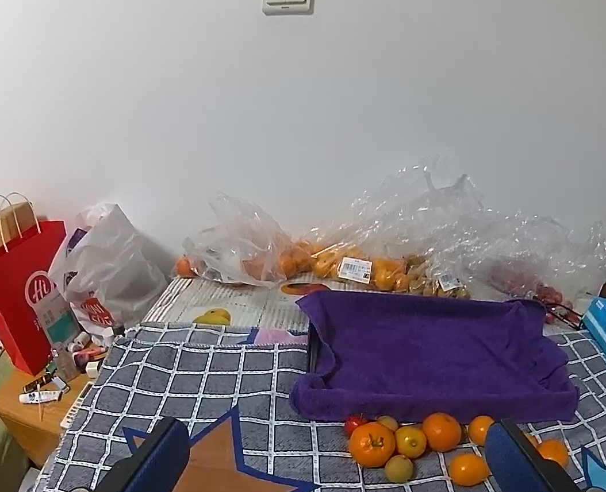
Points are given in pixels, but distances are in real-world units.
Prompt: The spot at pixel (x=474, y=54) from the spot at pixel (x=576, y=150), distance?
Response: about 0.286 meters

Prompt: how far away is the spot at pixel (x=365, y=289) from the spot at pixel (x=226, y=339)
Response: about 0.249 meters

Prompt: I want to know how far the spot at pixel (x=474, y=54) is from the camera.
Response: about 0.521 meters

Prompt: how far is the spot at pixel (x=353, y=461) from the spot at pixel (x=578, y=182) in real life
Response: about 0.694 meters

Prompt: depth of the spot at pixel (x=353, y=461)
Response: about 0.279 meters

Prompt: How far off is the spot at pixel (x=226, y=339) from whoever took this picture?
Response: about 0.451 meters

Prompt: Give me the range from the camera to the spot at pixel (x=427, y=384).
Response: about 0.367 meters

